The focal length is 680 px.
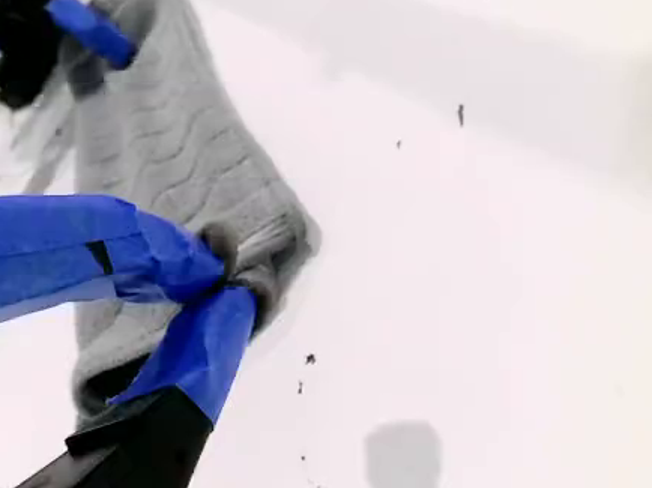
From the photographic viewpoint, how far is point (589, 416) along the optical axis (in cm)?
14.0

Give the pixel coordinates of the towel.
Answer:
[178, 137]

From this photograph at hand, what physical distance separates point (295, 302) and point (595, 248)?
0.094 m

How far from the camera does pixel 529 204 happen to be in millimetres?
171

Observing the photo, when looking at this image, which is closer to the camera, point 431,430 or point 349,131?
point 431,430

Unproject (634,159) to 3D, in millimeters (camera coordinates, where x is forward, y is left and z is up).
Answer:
(158, -70, 19)

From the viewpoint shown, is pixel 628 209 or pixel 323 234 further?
pixel 323 234

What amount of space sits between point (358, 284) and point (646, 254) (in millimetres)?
79

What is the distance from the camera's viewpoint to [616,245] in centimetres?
15.2

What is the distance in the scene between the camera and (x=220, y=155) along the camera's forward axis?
0.276 meters

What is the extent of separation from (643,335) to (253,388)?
0.114 m

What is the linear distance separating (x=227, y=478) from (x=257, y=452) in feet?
0.043

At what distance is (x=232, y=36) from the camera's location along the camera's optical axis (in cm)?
33.3

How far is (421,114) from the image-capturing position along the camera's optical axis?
213mm

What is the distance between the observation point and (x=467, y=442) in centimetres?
15.5

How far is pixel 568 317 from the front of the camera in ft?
0.498

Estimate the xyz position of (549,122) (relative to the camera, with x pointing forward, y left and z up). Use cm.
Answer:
(17.9, -5.8, 3.2)
